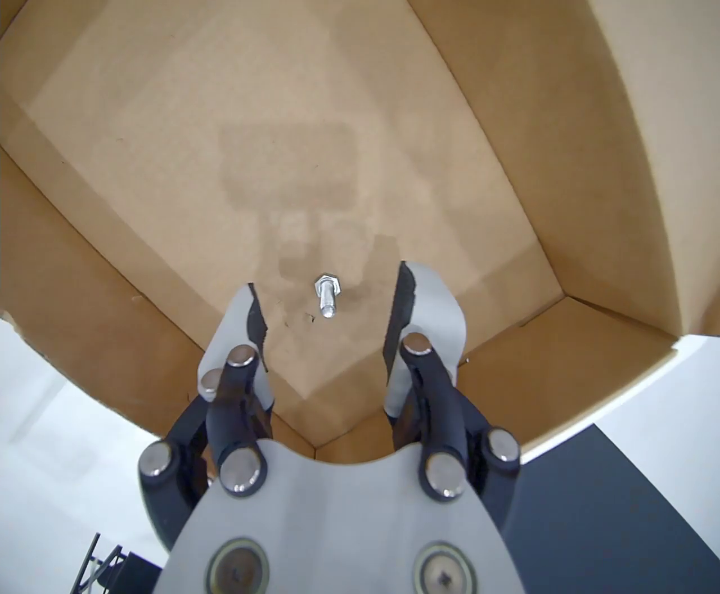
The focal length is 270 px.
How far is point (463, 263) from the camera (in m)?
0.156
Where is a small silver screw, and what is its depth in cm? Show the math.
Position in the image: (328, 283)
Edge pixels: (324, 274), (334, 315)
Size in the image = sqrt((334 - 324)^2 + (315 - 274)^2) = 42 px
Real size: about 2.4 cm
Depth = focal length * real size / size in the image = 270 * 2.4 / 42 = 15.4 cm
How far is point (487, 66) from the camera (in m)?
0.105
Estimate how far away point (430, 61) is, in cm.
12.2
